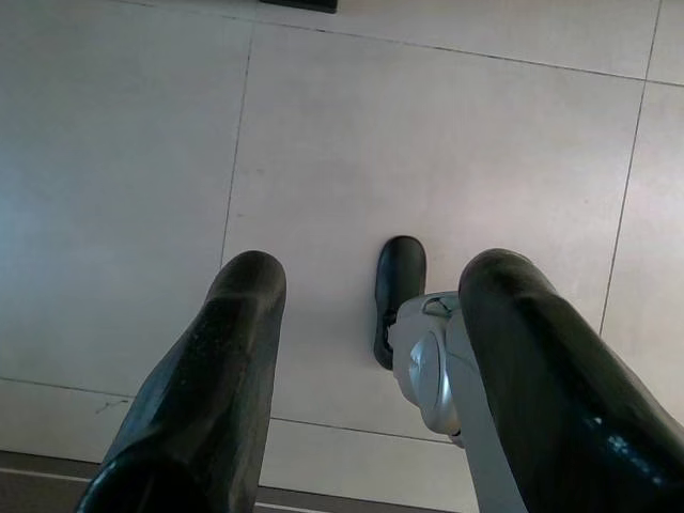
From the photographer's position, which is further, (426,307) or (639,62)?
(639,62)

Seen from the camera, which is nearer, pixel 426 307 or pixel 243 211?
pixel 426 307

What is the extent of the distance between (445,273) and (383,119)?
23.6cm

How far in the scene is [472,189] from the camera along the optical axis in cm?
62.2

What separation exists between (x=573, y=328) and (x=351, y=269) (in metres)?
0.558

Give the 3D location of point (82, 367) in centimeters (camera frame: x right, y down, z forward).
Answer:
(-38.7, 16.4, 63.7)

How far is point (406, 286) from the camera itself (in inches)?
23.81

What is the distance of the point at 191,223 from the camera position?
0.622m

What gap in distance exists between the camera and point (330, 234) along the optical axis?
62.3 cm

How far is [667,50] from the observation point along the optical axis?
0.622m

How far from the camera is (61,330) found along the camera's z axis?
0.633 metres

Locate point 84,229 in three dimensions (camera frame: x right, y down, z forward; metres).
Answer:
(-0.374, -0.038, 0.621)

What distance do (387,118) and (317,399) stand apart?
1.370 ft

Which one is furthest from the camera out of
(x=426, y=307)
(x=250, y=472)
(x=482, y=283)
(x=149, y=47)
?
(x=149, y=47)

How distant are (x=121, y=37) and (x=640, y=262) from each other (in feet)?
2.655

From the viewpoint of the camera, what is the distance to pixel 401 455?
25.45 inches

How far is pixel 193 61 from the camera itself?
1.996 ft

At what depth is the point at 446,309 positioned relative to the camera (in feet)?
1.111

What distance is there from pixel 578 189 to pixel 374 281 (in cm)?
32.4

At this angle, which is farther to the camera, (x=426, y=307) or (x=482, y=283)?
(x=426, y=307)

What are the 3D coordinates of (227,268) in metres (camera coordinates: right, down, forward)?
(-0.025, 0.003, 0.093)

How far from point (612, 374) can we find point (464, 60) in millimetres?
636

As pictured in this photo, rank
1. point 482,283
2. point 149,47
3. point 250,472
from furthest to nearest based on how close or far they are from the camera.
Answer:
point 149,47
point 482,283
point 250,472
